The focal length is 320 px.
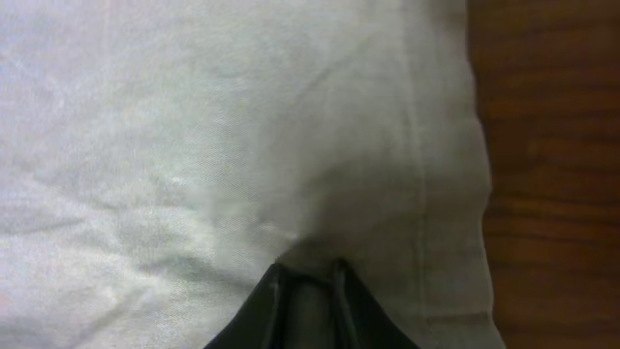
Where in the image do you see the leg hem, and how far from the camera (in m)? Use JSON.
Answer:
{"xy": [447, 195], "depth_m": 0.098}

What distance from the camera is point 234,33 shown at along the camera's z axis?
0.114 metres

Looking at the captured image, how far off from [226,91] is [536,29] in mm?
101

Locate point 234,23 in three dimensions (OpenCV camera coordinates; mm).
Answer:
(-26, -55, 114)

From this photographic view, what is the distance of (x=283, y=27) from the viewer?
111 mm

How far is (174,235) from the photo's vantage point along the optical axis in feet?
0.383

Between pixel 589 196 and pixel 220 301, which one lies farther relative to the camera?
pixel 220 301

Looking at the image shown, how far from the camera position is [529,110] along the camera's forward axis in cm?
9.3

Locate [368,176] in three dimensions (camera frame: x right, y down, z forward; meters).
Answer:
(0.020, 0.001, 0.104)

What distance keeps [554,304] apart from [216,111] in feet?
0.404

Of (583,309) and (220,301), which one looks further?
(220,301)

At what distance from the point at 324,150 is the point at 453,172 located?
42 millimetres

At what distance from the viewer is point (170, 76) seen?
4.71 inches

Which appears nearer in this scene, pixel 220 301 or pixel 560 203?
pixel 560 203

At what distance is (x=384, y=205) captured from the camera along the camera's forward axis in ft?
0.335

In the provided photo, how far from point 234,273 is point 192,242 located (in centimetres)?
2.0

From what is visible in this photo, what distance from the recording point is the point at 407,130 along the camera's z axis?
0.102 metres

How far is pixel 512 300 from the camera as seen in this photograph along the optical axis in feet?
0.300
